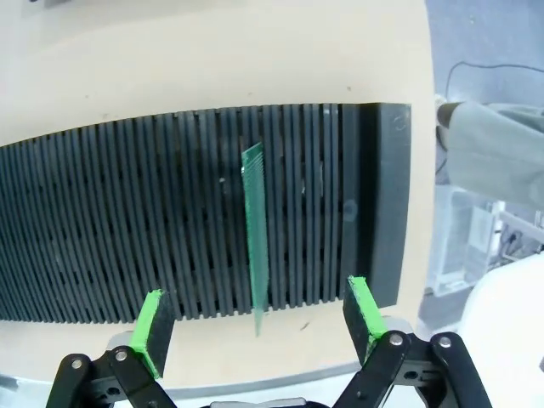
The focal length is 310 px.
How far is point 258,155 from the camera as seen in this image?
0.225m

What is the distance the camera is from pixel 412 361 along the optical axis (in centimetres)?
8.5

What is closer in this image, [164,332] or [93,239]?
[164,332]

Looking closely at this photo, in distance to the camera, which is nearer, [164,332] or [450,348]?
[450,348]

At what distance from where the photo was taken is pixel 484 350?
40.8 centimetres

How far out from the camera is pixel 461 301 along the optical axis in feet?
4.828

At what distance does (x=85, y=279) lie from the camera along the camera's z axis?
0.778 feet

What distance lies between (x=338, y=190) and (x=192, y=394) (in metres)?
0.298

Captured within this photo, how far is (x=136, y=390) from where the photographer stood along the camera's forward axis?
0.073m

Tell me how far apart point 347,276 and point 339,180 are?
0.292 feet

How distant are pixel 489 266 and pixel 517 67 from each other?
1.164m

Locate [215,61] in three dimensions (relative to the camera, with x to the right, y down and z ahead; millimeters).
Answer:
(-47, -120, 228)

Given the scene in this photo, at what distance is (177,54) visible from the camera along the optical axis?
22.1 cm

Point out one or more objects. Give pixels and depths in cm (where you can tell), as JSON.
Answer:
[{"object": "BCB", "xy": [255, 239]}, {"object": "rack", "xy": [127, 221], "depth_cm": 23.2}]

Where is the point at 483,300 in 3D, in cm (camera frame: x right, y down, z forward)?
(31.2, 13.5, 37.0)

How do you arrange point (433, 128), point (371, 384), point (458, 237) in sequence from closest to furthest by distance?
point (371, 384)
point (433, 128)
point (458, 237)

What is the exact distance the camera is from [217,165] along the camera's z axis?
0.230 meters

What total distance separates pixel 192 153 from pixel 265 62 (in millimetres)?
96
